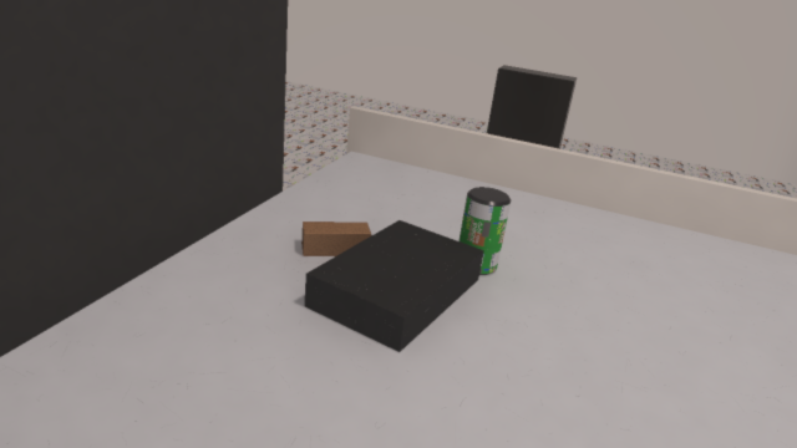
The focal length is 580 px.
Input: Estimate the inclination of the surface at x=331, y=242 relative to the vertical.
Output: 0 deg
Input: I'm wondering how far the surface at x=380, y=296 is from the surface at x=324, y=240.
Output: 20.2cm
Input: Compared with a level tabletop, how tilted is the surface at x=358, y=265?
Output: 0 deg
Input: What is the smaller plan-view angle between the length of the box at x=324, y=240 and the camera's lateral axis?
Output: 12 deg
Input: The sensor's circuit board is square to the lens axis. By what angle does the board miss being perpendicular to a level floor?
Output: 25 deg
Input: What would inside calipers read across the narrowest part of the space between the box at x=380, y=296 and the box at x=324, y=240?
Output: 1.6cm
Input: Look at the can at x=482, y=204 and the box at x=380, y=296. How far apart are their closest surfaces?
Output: 0.7cm
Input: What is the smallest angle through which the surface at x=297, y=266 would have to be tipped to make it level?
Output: 0 deg
